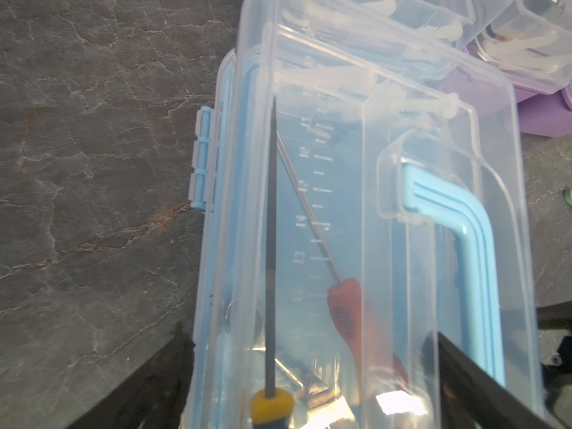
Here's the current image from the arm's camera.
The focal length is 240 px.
Input: Looking at this photo, what's the depth of the spot at 540,182? Round it.
Output: 32 cm
Input: distance the spot at 540,182 and the spot at 149,188
Round it.
Output: 48 cm
Input: camera to the spot at 422,21 distance pls
Round it.
Output: 15 cm
Input: nearer the camera? the spot at 140,262 or the spot at 544,175
Output: the spot at 140,262
